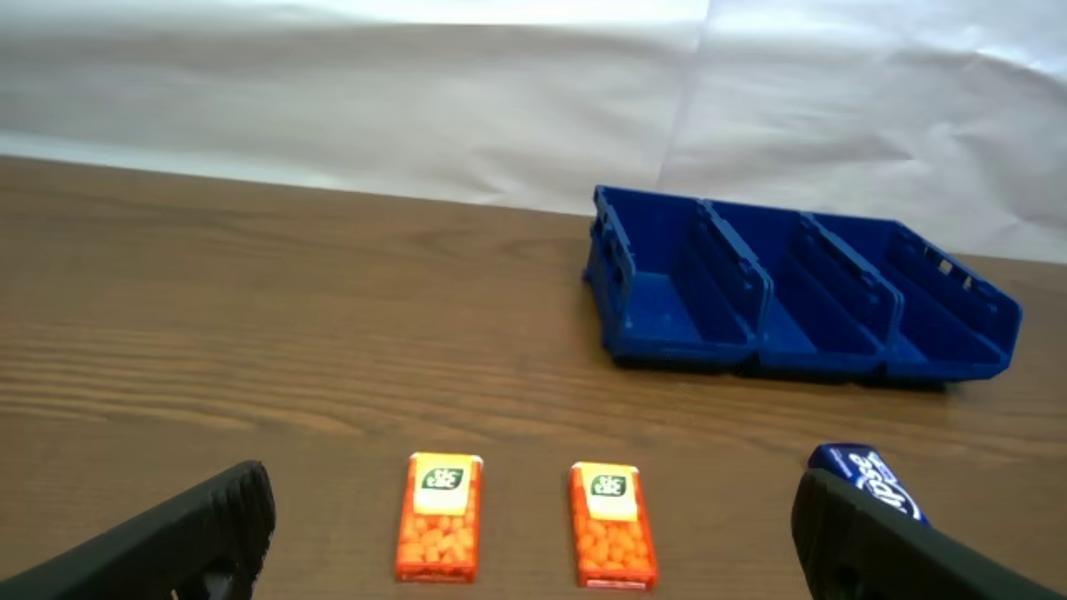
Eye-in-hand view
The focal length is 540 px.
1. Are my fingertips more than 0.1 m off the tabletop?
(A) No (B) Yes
(B)
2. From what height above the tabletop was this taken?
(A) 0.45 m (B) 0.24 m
(B)
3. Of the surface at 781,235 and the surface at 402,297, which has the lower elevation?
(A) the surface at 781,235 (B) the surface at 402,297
(B)
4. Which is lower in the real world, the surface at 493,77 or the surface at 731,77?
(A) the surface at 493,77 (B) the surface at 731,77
(A)
